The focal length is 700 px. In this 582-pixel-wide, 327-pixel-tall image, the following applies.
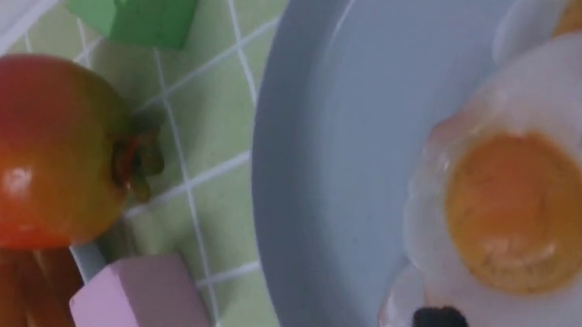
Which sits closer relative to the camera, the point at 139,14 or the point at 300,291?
the point at 300,291

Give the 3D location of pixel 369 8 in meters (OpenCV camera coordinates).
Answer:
(0.025, -0.049, 0.221)

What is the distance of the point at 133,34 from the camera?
0.272 metres

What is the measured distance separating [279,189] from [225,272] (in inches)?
2.21

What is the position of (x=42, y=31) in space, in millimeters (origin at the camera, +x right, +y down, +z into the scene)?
(-128, -68, 365)

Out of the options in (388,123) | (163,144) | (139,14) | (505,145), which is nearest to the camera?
(505,145)

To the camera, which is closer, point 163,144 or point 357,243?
point 357,243

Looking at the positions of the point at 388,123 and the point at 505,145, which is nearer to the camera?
the point at 505,145

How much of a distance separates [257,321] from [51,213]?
0.286ft

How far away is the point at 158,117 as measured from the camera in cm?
30.2

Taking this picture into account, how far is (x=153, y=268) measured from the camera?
27.5 centimetres

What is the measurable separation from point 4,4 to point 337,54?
211 mm

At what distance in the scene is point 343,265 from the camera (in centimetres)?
23.1

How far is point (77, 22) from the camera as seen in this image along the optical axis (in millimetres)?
343

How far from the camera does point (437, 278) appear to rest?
0.189 meters

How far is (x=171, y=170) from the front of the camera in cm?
29.7

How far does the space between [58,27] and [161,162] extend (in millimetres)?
107

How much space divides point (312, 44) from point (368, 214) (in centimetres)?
5.9

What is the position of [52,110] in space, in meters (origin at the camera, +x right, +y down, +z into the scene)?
(-0.087, -0.019, 0.259)

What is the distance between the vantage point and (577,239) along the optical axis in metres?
0.164

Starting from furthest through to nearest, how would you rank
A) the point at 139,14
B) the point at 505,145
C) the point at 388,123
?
the point at 139,14 → the point at 388,123 → the point at 505,145

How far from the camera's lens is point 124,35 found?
0.269 metres

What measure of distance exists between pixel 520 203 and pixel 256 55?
124mm
